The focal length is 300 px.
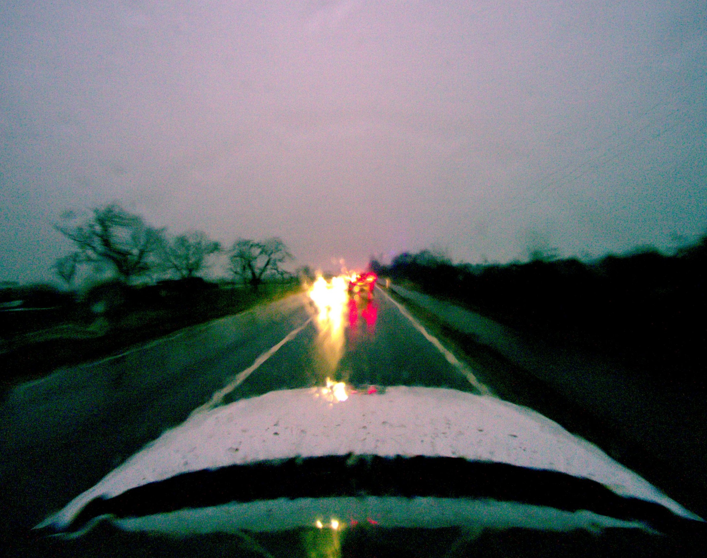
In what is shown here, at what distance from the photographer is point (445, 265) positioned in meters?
24.3

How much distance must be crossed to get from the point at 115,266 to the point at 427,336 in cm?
3464

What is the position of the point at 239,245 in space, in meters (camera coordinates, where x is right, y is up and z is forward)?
(-16.45, 4.74, 43.80)

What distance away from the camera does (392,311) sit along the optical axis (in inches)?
451

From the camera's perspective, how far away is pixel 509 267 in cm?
1246

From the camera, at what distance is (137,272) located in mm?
32055

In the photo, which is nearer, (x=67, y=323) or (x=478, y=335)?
(x=478, y=335)

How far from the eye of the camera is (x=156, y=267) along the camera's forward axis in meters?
31.5

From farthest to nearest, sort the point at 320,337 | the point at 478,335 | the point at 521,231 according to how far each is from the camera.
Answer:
1. the point at 521,231
2. the point at 478,335
3. the point at 320,337

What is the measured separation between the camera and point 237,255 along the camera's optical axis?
41153mm

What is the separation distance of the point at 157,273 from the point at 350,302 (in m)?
23.3

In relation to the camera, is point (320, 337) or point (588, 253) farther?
point (588, 253)

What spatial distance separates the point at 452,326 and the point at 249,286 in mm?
19675

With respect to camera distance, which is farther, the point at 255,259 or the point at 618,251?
the point at 255,259

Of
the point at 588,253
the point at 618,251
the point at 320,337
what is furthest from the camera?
the point at 618,251

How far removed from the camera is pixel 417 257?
2144 inches

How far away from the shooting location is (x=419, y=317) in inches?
419

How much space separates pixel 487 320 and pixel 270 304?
38.0 feet

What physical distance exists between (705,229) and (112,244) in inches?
2144

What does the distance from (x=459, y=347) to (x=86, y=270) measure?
34442 millimetres

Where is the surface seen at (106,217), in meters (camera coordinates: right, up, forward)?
(-24.06, 5.92, 29.87)

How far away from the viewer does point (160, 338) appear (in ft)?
29.4

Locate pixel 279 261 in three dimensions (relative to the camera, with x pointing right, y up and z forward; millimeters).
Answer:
(-10760, 2505, 44076)
